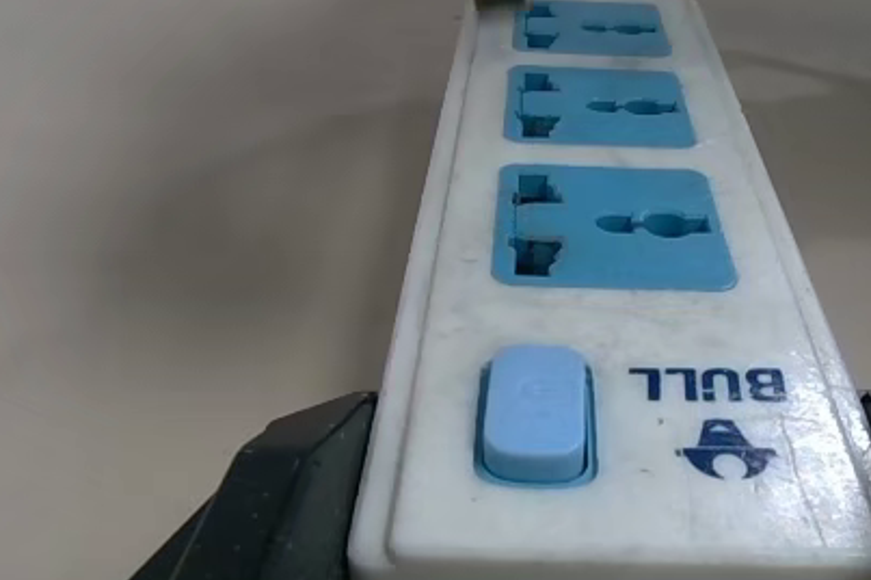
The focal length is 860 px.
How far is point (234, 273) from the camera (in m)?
0.17
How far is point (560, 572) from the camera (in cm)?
8.3
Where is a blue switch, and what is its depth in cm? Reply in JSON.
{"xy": [539, 414], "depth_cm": 9.0}
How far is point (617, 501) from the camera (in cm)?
8.7
